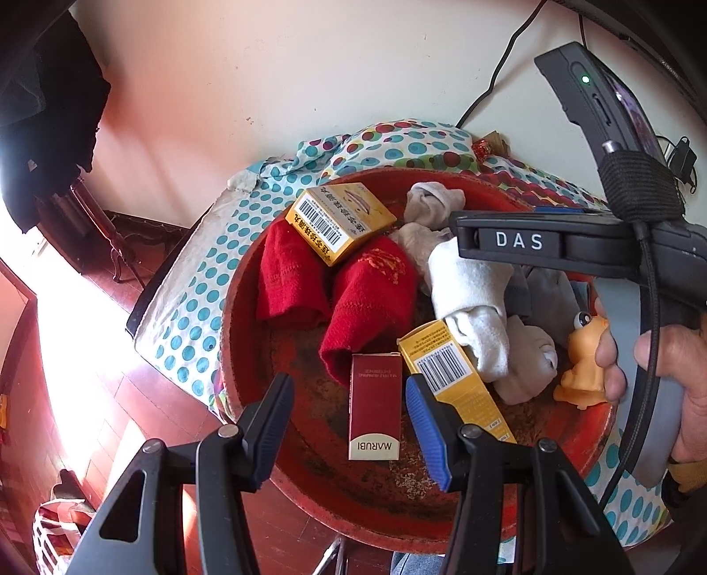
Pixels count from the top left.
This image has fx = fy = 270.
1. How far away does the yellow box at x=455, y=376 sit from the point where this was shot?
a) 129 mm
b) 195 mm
a
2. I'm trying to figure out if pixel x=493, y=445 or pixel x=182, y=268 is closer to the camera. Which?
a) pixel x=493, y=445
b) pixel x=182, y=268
a
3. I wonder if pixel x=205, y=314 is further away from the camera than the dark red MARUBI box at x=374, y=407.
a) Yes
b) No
a
